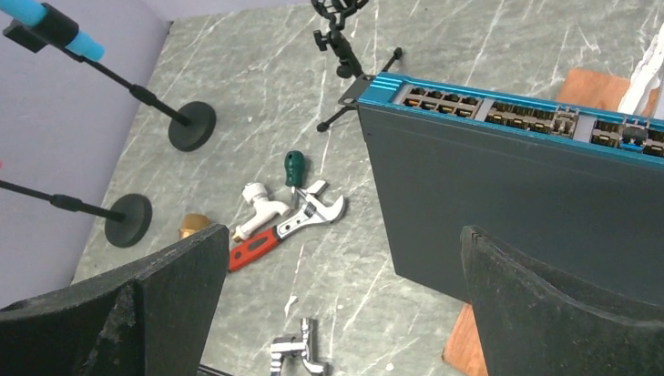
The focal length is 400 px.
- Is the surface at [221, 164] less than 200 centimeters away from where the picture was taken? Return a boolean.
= True
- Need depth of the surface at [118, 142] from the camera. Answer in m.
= 0.942
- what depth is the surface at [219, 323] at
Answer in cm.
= 65.6
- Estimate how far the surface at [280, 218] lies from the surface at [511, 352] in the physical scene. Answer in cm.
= 58.4
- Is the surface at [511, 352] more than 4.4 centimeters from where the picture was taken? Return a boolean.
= True
